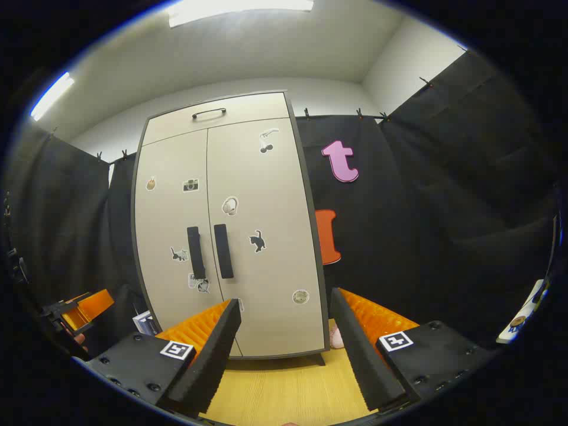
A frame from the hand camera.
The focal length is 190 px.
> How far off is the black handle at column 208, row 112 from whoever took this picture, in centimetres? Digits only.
51.7
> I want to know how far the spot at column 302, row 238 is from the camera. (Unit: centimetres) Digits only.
47.3
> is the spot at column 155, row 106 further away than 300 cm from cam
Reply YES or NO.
NO
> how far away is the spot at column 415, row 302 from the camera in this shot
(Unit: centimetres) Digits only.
71.9
